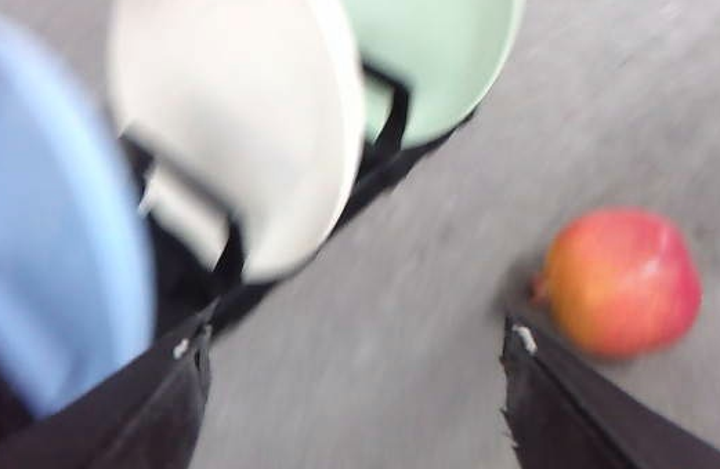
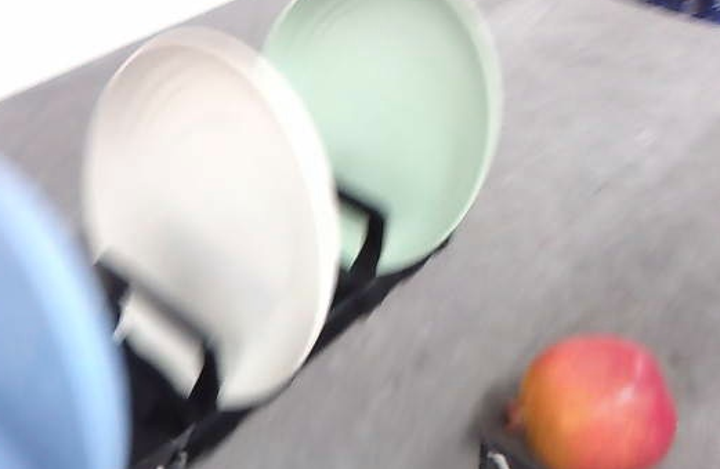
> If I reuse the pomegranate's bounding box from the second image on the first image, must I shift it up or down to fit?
up
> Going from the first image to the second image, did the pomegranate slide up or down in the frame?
down
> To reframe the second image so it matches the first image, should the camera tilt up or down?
down
